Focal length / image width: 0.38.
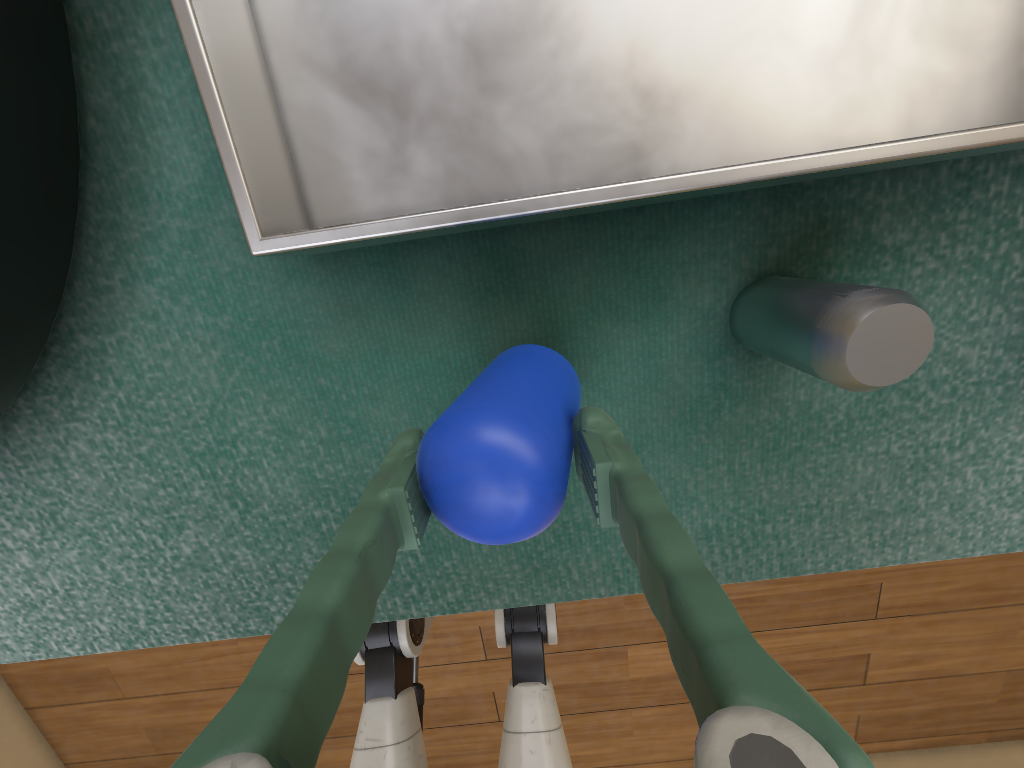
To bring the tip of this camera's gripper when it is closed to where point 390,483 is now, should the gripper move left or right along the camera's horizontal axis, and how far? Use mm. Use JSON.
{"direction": "left", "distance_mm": 38}

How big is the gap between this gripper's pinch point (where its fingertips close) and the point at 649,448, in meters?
0.138

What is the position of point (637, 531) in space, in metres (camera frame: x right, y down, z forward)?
(0.033, 0.038, 0.109)

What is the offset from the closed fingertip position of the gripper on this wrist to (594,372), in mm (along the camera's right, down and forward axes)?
(54, -37, 85)

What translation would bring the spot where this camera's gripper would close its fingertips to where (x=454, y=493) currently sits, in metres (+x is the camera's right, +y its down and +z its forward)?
(-0.016, 0.005, -0.039)

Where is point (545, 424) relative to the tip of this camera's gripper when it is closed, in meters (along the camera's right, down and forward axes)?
(0.014, -0.016, -0.034)

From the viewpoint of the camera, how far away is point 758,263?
23.9 cm

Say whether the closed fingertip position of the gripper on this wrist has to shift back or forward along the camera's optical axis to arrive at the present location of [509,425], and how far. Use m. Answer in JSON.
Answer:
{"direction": "back", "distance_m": 0.042}

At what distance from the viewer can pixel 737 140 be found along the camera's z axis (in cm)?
21.5

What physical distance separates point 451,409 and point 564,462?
0.042 meters

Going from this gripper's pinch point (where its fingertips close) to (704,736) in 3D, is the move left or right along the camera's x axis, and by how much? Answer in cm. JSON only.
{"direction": "right", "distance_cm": 3.0}

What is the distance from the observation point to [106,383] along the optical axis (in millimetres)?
261

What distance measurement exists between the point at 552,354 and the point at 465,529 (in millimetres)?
101

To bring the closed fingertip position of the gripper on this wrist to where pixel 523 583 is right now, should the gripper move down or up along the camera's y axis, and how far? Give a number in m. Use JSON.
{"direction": "down", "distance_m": 0.118}

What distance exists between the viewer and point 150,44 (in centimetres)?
20.7

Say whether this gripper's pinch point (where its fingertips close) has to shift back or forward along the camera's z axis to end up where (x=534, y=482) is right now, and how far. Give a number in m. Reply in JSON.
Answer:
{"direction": "back", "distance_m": 0.043}

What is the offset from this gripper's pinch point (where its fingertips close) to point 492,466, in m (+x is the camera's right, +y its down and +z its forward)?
(-0.003, -0.005, -0.045)

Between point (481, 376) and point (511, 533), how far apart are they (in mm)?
68

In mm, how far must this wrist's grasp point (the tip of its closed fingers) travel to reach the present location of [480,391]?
36

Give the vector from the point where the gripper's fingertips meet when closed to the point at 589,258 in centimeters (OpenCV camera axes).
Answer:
(4.7, -10.1, 6.4)
